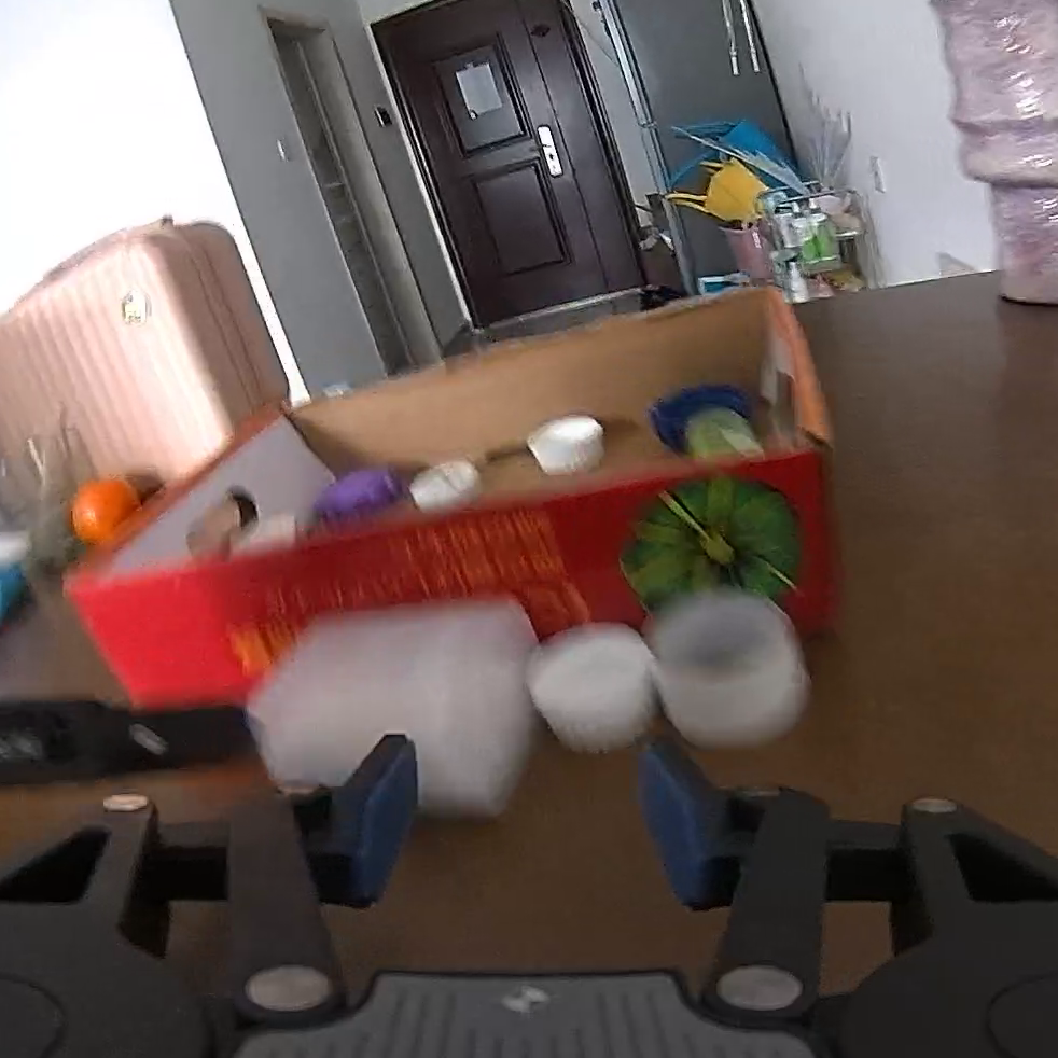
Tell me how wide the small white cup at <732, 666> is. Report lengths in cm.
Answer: 4.4cm
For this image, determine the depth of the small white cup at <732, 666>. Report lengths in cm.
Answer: 21.5cm
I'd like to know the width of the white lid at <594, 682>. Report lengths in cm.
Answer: 3.8cm
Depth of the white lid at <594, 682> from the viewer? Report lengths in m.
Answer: 0.241m
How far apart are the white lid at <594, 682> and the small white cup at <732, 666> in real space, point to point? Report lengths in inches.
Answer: 1.8in
